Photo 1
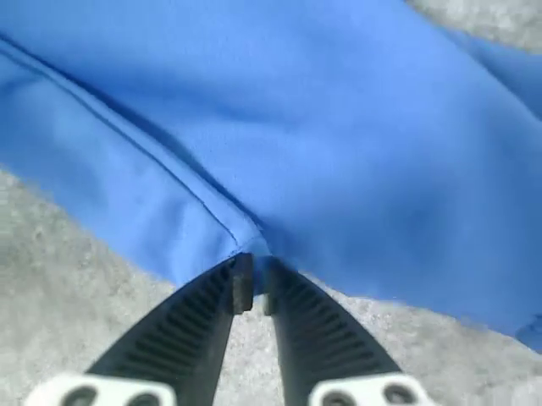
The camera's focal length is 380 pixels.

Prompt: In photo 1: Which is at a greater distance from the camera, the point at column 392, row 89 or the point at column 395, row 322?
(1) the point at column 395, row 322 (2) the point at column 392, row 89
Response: 1

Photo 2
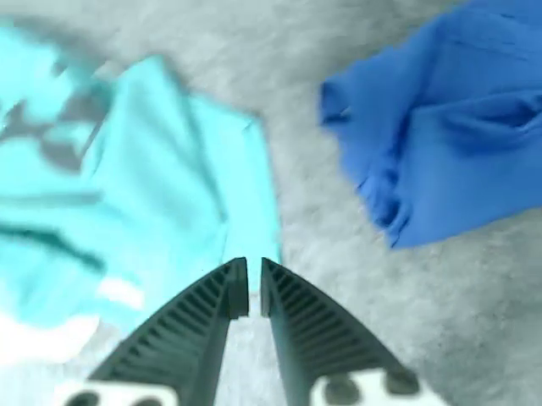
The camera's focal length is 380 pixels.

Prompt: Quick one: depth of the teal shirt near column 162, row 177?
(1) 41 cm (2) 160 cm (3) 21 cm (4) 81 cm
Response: 3

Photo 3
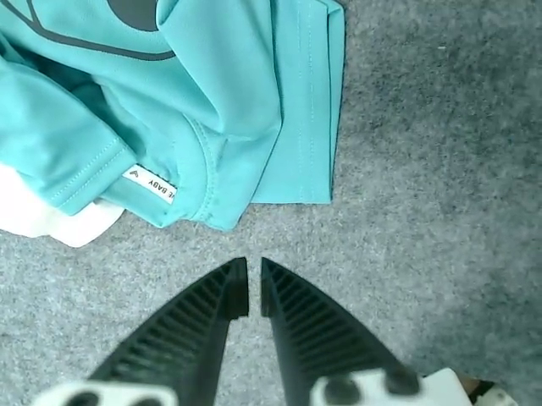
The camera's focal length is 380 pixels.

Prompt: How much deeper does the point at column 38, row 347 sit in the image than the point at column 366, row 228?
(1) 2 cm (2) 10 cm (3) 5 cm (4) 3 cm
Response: 3

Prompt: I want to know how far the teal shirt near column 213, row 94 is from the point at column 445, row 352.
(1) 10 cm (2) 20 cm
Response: 2

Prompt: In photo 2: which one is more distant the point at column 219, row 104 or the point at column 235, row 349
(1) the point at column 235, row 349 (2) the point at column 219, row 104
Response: 1

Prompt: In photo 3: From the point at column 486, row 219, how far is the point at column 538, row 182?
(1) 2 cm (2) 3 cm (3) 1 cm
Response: 2

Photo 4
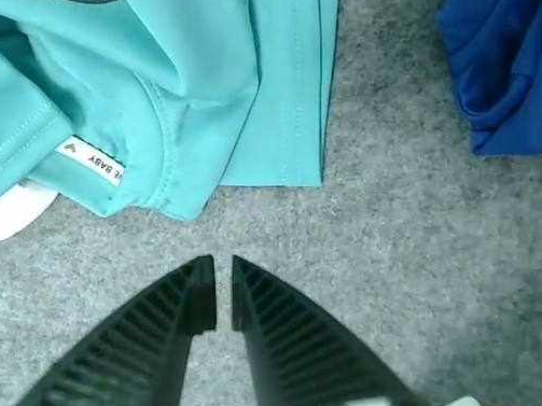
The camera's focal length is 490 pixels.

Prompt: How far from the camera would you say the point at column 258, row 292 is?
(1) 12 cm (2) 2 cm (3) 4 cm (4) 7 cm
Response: 1

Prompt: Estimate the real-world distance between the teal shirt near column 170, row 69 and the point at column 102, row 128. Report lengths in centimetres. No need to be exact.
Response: 5 cm

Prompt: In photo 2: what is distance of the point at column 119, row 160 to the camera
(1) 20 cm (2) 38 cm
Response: 1

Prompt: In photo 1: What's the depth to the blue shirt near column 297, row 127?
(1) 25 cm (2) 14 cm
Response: 2

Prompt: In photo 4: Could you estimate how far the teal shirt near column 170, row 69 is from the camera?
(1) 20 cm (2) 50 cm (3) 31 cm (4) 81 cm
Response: 1

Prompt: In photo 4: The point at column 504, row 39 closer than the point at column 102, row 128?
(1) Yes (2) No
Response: 1

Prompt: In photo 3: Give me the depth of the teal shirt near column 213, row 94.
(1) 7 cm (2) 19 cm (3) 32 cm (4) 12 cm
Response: 2

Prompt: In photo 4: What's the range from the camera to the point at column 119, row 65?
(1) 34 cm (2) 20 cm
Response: 2

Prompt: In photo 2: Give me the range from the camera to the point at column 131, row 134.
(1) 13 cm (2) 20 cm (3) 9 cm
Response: 2

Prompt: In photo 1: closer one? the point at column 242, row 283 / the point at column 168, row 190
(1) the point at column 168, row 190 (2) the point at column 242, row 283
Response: 2

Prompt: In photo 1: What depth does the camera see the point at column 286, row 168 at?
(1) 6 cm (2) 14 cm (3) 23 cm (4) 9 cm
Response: 2

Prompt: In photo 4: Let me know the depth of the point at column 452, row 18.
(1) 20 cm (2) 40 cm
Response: 1

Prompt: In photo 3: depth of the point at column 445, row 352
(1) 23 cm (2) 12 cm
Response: 1

